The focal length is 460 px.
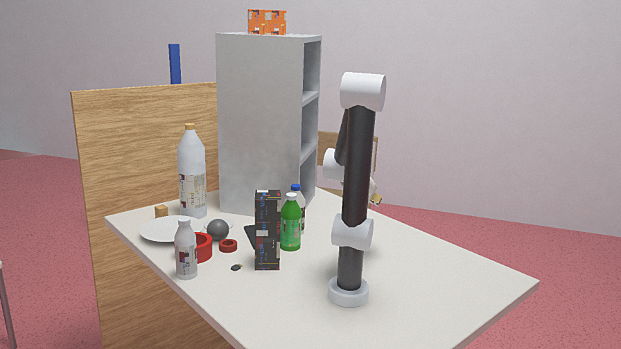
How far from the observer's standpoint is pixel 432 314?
108.1 centimetres

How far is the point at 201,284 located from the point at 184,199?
41.6cm

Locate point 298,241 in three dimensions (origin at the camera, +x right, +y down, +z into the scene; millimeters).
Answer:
(-35, 194, 1347)

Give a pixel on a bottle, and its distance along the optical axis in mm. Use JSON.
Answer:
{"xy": [290, 224], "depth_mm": 1317}

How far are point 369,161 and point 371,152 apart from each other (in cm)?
2.0

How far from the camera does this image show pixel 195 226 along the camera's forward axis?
4.762 ft

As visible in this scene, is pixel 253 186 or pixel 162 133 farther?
pixel 162 133

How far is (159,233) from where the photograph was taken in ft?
4.650

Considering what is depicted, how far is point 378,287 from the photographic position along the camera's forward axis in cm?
118.4

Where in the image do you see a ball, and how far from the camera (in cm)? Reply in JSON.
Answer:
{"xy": [217, 229], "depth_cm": 135.4}

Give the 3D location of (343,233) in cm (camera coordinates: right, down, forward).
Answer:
(7.4, 13.3, 105.0)

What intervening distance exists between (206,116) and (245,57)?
0.515 m

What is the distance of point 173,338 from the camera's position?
203.9cm

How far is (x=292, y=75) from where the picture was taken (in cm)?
139.0

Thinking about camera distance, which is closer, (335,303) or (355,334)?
(355,334)

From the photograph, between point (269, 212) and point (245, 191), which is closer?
point (269, 212)

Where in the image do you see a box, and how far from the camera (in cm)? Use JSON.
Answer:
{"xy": [267, 21], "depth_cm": 144.6}

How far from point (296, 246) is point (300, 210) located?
0.108 meters

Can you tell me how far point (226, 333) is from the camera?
100.5 centimetres

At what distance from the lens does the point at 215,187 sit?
6.475ft

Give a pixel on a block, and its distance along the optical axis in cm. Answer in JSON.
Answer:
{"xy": [161, 211], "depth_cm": 148.8}
